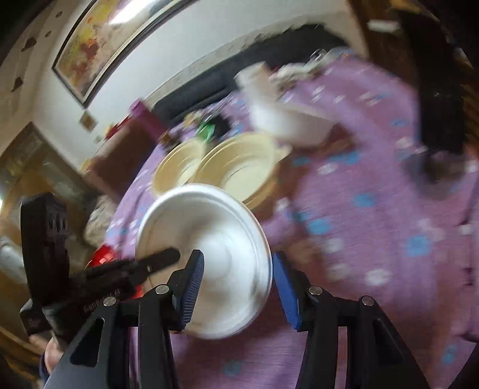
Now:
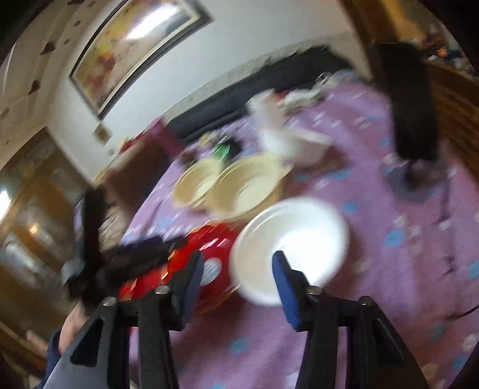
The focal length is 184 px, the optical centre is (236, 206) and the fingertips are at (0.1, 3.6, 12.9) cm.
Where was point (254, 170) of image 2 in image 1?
[245, 151]
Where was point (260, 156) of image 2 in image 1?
[250, 135]
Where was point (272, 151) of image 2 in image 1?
[265, 129]
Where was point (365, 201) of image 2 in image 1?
[381, 192]
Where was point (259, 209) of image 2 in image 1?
[255, 199]
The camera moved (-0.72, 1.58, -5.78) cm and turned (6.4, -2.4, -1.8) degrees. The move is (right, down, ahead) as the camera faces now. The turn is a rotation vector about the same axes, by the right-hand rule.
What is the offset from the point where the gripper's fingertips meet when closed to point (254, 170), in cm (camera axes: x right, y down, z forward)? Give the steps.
Match in image 1: (245, 151)
Lens distortion: small
Without the rotation = (245, 151) rotated by (-6.4, 2.4, 1.8) degrees = (254, 173)
Parallax in y = 173 − 170 = 3 px, too small to triangulate
Depth ≈ 36.8 cm
Right of the camera ≈ 3.7 cm
Down from the camera ≈ -7.4 cm
From the fingertips = (right, down, depth) − fingertips = (3.7, -7.4, 36.8) − (0.1, 3.6, 12.9) = (3.6, -11.0, 23.9) cm
Would closing now pinch that exact spot? no
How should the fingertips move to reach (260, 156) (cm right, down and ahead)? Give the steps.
Match in image 1: (250, 135)
Lens distortion: small
Without the rotation = (250, 135) rotated by (-6.4, 2.4, 1.8) degrees = (259, 158)
Parallax in y = 158 − 156 = 2 px, too small to triangulate
Depth ≈ 34.6 cm
Right of the camera ≈ 4.5 cm
Down from the camera ≈ -9.8 cm
From the fingertips = (right, down, depth) − fingertips = (4.5, -9.8, 34.6) − (0.1, 3.6, 12.9) = (4.4, -13.4, 21.7) cm
Would closing now pinch that exact spot? no
